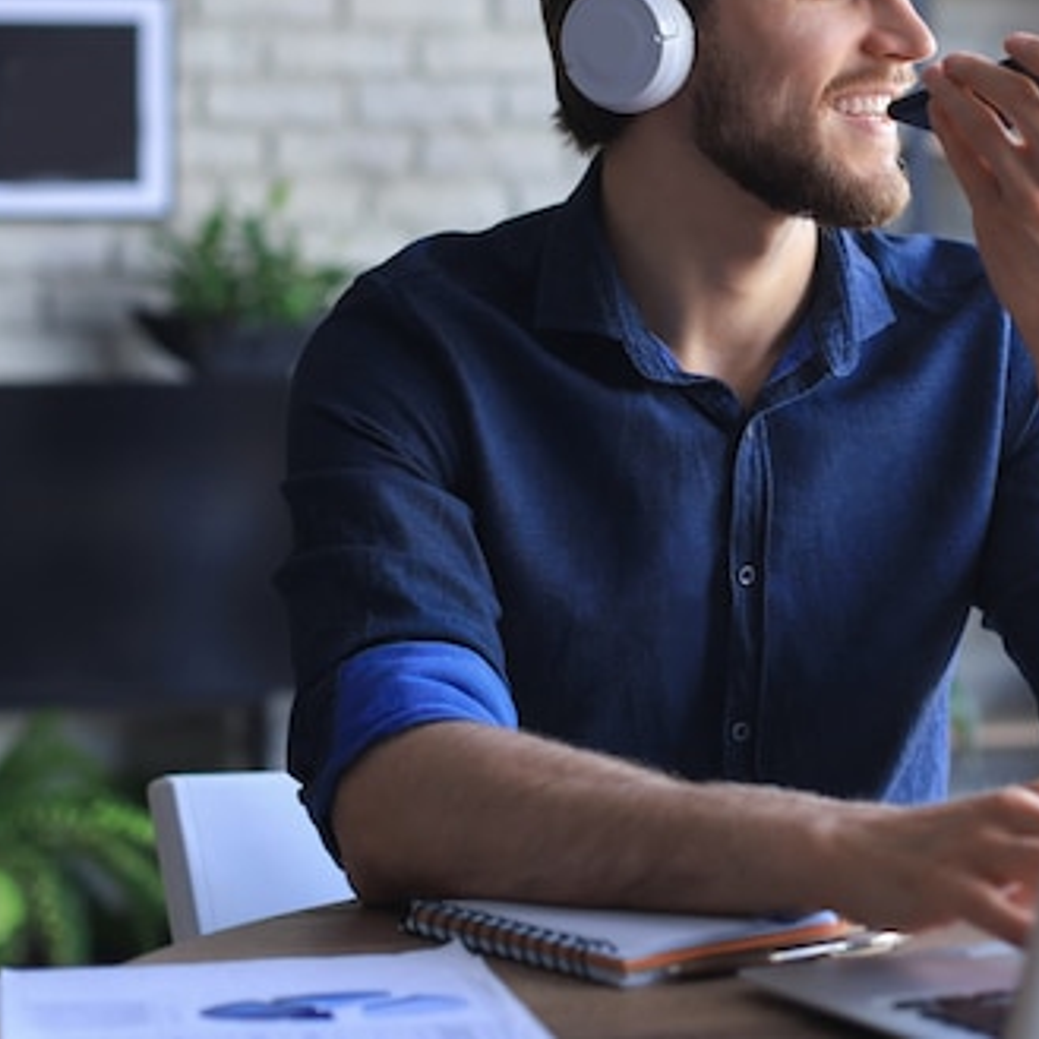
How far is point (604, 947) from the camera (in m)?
1.164
